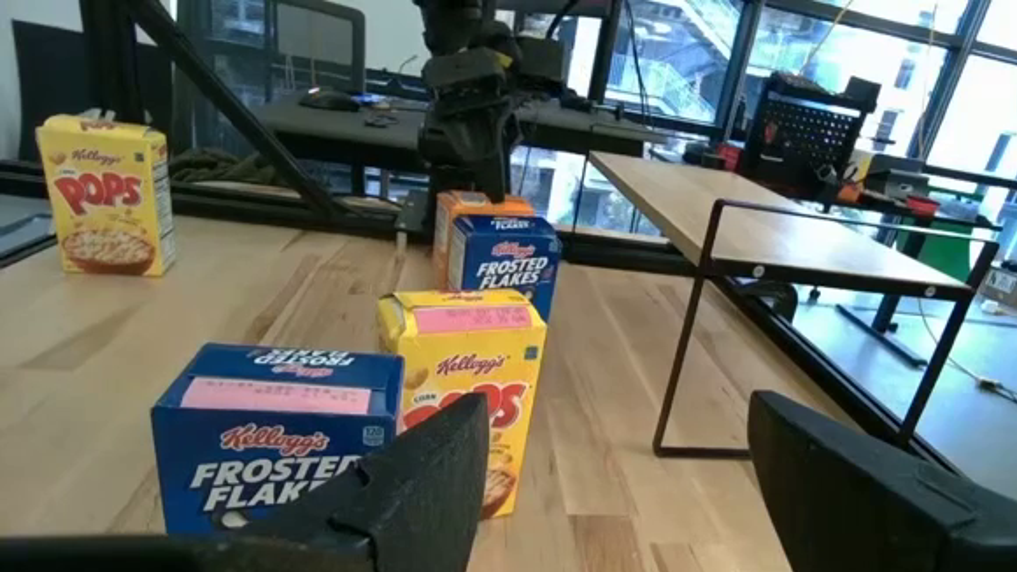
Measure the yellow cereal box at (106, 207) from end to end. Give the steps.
Physical size ~ 12.7 cm
Edge pixels: (100, 122), (111, 272)
Apparent size = sqrt((111 - 100)**2 + (272 - 122)**2) = 150 px
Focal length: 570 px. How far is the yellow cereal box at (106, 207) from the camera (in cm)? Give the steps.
Depth = focal length * physical size / apparent size = 570 * 12.7 / 150 = 48.3 cm
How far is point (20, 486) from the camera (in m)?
0.28
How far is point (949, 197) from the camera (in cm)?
293.8
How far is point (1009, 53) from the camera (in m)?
3.77
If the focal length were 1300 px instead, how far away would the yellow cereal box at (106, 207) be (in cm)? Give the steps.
Depth = focal length * physical size / apparent size = 1300 * 12.7 / 150 = 110.1 cm
